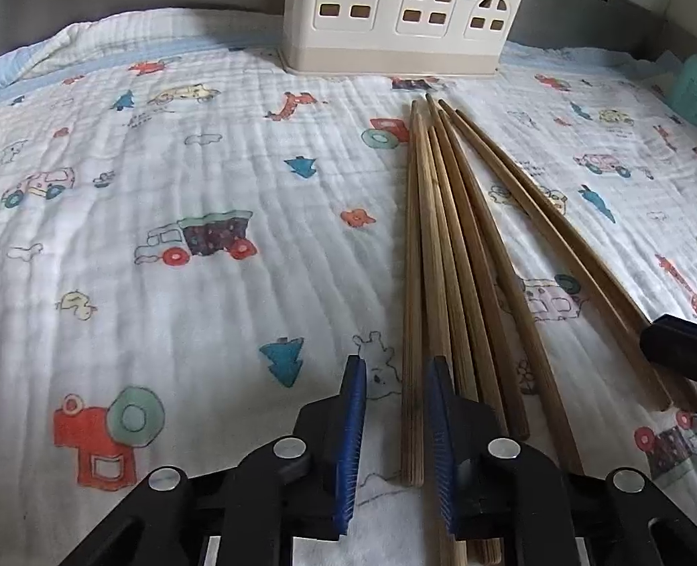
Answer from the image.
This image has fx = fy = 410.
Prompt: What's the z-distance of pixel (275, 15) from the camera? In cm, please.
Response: approximately 33.8 centimeters

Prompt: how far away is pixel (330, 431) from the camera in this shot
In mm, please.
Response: approximately 86 millimeters

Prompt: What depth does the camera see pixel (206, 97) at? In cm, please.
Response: approximately 24.3 centimeters

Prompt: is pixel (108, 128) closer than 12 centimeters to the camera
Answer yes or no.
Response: no

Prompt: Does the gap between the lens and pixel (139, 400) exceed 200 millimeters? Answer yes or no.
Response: no

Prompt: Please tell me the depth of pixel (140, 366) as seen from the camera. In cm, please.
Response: approximately 13.0 centimeters

